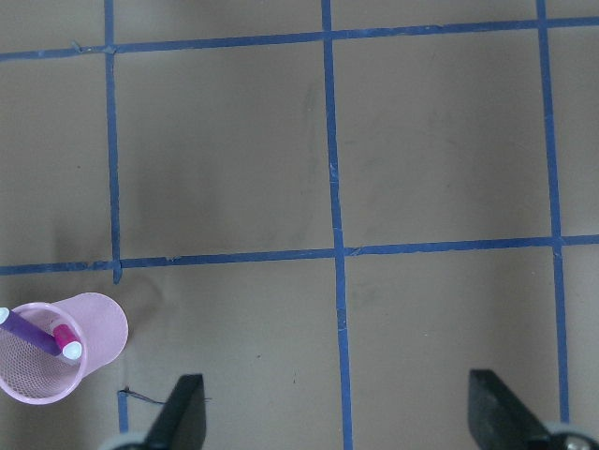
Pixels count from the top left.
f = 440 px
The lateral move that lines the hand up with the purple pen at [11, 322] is ten inches left.
